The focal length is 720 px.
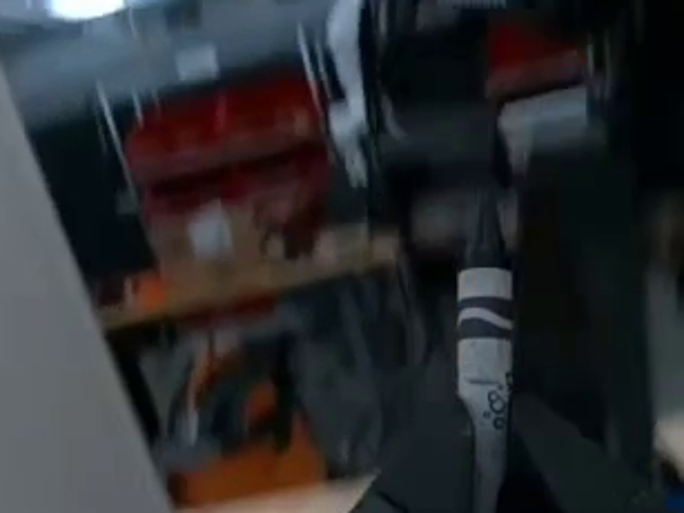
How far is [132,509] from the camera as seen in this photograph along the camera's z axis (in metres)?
0.315

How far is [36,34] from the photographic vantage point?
4248 millimetres

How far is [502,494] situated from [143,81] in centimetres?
427.9

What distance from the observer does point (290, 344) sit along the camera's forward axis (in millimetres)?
3370

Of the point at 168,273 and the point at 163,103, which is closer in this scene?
the point at 168,273

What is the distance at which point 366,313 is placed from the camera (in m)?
3.260

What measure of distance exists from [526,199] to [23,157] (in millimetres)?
224

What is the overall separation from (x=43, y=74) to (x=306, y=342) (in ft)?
7.236

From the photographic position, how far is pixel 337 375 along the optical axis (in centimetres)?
327.0

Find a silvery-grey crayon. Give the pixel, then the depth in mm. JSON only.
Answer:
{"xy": [482, 384], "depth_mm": 99}

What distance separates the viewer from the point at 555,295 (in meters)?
0.180

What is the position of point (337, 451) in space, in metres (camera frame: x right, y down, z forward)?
(-0.011, 0.720, 2.636)

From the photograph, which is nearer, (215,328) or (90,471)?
(90,471)

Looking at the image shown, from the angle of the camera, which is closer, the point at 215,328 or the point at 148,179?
the point at 215,328

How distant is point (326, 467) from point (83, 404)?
82.06 inches

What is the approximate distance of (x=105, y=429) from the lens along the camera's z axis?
31.5 cm

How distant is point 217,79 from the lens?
4.033 meters

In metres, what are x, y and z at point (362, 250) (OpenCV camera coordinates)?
(0.081, -0.017, 2.657)
